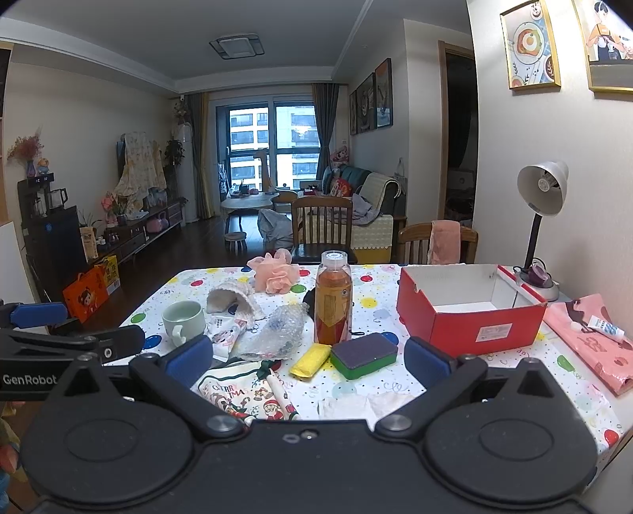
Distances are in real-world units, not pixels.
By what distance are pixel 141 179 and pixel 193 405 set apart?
163.54 inches

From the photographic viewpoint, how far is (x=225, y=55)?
2.954 meters

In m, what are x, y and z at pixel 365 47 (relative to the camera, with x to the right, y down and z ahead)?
(0.581, -2.368, 2.433)

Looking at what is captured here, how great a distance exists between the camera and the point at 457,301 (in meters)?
0.666

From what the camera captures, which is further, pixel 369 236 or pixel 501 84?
pixel 369 236

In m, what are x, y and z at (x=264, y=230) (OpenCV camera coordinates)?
(-0.459, -0.394, 2.860)

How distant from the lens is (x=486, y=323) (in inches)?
17.77

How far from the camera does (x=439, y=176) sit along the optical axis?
2.180 meters

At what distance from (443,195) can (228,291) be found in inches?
84.46

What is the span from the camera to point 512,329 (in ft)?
1.522

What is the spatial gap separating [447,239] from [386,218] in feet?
3.040

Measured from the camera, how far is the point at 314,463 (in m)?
0.046

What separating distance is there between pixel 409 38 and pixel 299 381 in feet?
8.248

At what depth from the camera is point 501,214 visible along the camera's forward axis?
1.077 metres

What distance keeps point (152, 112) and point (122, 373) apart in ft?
15.998

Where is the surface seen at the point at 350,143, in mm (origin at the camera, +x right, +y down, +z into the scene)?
(629, -2012, 4346)

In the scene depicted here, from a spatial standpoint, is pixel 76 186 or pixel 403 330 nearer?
pixel 403 330

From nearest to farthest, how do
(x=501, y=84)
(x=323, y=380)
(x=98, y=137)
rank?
(x=323, y=380), (x=501, y=84), (x=98, y=137)

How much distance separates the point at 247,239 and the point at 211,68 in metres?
2.724

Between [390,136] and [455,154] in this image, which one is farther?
[455,154]

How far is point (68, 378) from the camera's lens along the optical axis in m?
0.061

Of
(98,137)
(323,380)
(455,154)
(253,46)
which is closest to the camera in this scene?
(323,380)

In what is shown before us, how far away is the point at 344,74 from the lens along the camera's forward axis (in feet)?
11.560
